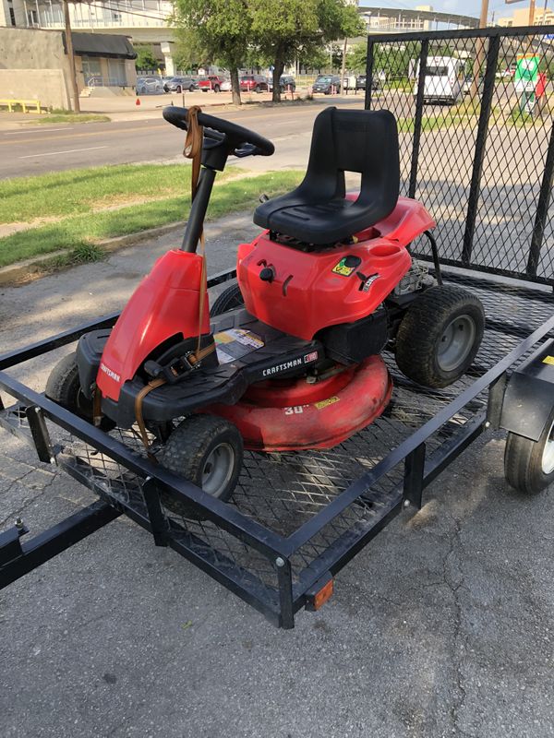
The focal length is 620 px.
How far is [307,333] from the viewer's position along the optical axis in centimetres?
278

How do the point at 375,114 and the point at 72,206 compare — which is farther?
the point at 72,206

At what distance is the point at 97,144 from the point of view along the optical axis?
16.2m

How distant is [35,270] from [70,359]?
3.53 meters

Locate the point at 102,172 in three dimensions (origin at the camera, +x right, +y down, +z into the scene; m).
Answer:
(-3.15, -3.57, 11.16)

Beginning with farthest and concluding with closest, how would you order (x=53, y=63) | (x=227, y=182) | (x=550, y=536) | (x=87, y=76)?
(x=87, y=76) → (x=53, y=63) → (x=227, y=182) → (x=550, y=536)

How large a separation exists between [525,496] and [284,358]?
1.28 m

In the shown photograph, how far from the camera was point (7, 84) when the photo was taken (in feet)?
108

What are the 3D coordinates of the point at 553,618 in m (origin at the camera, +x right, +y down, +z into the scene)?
(0.98, 0.88, 2.18)

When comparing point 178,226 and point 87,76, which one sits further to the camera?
point 87,76

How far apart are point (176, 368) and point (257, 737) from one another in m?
1.21

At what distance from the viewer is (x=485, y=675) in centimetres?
197

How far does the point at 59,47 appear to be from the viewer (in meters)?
36.7

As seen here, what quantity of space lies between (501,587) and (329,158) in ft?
6.91

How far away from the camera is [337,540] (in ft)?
6.56

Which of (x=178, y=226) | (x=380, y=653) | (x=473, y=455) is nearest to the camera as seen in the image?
(x=380, y=653)

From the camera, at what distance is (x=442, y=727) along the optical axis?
1.82 metres

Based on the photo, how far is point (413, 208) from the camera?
10.6ft

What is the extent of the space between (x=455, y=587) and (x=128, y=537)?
52.6 inches

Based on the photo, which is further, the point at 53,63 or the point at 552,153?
the point at 53,63

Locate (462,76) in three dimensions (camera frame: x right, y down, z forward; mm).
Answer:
(1290, -2042, 4289)

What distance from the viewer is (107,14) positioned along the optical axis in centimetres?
6781

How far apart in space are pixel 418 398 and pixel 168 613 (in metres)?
1.78
